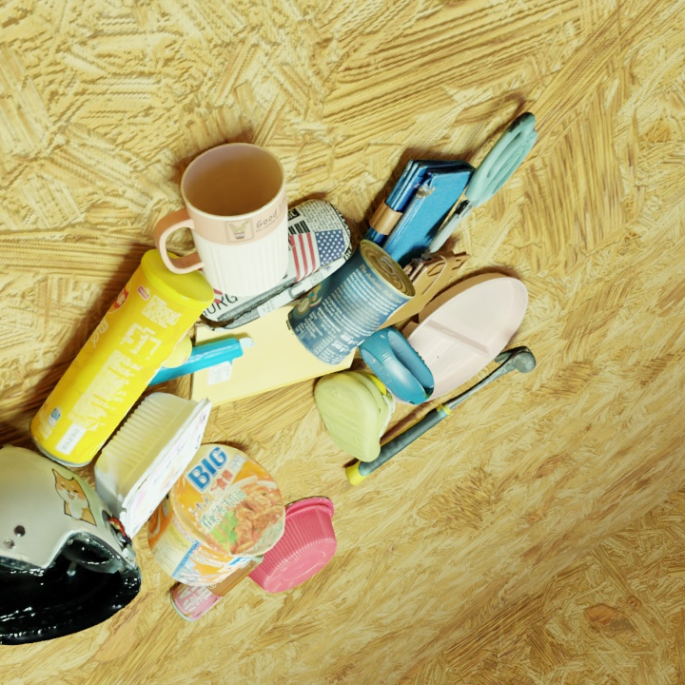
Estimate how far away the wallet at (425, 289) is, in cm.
97.7
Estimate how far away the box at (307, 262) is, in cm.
81.9
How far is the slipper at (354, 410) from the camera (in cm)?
111.8
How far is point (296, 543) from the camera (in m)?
1.324
